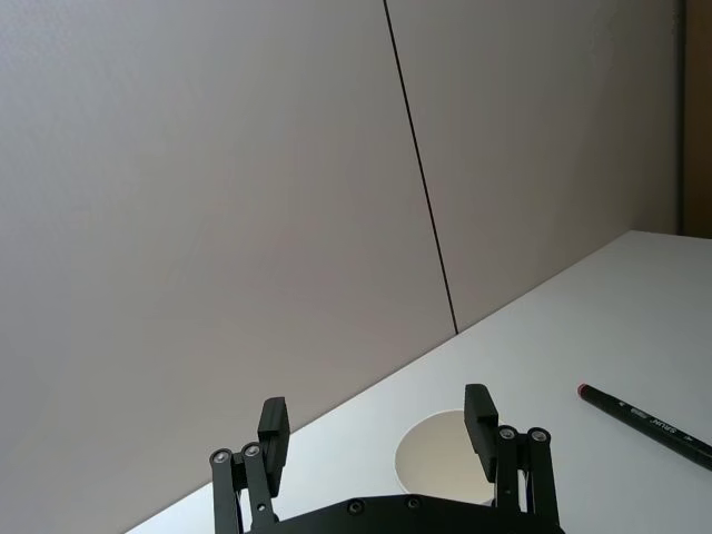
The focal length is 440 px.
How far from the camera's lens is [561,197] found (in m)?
0.688

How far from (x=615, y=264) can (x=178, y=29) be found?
0.694m

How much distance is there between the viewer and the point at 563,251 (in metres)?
0.718

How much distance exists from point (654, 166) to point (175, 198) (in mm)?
817

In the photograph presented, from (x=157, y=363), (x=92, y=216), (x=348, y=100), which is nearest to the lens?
(x=92, y=216)

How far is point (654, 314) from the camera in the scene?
0.562m

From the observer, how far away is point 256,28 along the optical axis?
1.410 ft

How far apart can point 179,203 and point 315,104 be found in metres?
0.177

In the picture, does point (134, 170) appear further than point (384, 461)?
No

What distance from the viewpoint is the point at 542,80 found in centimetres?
62.2

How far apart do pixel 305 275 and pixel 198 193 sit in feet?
0.485

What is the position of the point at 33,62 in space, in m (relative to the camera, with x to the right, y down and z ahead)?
(-0.262, -0.160, 0.352)

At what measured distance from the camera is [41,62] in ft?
1.161

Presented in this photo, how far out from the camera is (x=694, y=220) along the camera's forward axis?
0.854 meters

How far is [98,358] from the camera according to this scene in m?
0.418

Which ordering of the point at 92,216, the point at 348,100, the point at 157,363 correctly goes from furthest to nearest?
the point at 348,100 → the point at 157,363 → the point at 92,216

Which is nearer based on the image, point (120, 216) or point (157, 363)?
point (120, 216)

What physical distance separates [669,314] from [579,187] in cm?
24.3

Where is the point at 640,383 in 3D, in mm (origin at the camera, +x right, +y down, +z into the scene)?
(300, 131, 462)

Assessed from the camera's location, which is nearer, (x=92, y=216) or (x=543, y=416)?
(x=92, y=216)

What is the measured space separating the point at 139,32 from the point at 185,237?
18.7 cm

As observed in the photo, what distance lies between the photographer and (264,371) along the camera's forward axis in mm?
505

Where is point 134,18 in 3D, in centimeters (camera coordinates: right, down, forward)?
(-19.5, -21.2, 37.9)
